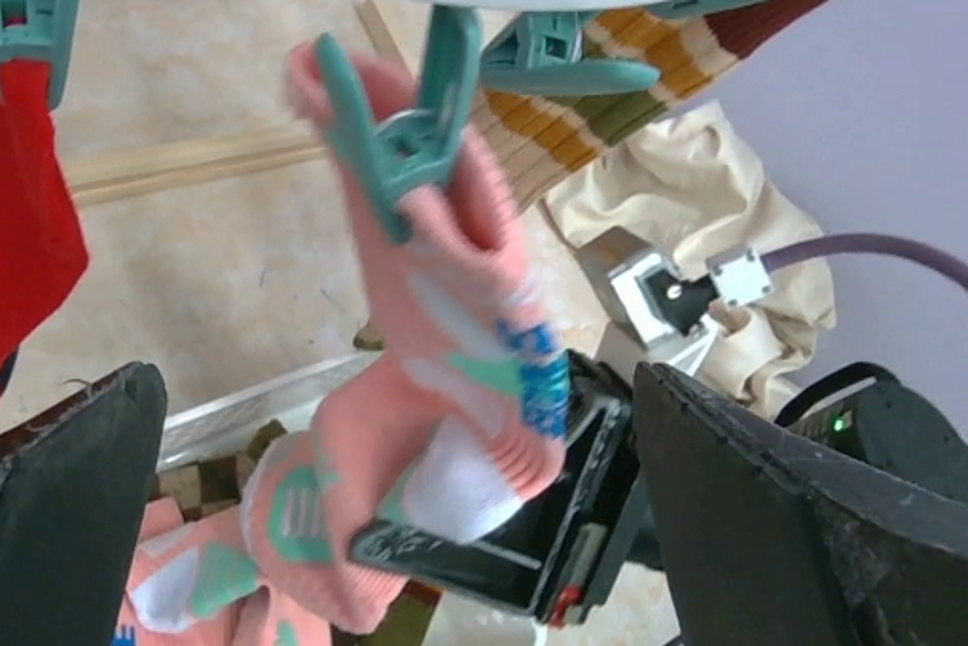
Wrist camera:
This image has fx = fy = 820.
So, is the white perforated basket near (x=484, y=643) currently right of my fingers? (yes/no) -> yes
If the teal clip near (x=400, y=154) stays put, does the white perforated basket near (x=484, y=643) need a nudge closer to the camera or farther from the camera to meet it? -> closer
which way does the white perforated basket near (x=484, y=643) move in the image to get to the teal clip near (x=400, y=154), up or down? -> up
